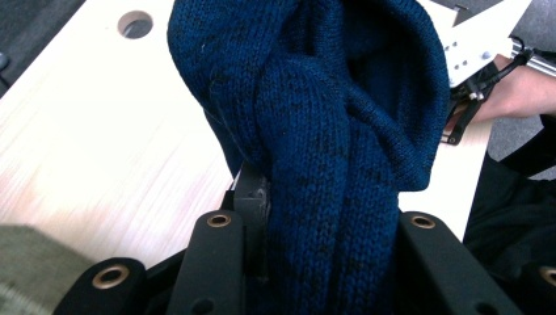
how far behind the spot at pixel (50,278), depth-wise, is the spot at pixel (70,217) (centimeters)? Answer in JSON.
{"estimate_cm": 9.3}
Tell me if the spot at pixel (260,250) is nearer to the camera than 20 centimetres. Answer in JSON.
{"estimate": true}
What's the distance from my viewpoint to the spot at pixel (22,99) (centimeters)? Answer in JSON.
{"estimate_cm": 36.5}
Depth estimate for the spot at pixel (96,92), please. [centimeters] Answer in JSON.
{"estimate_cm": 37.2}
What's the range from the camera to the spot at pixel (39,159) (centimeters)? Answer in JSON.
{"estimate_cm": 34.5}
